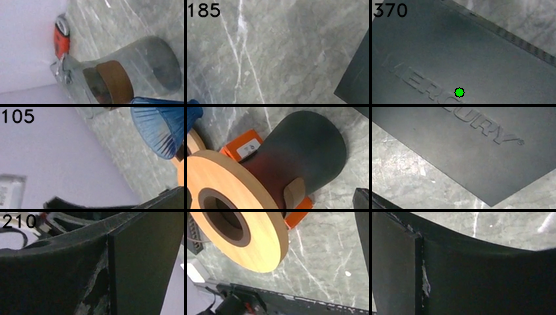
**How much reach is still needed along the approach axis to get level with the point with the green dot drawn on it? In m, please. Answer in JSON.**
{"value_m": 0.080}

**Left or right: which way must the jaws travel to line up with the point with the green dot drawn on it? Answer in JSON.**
{"value": "right"}

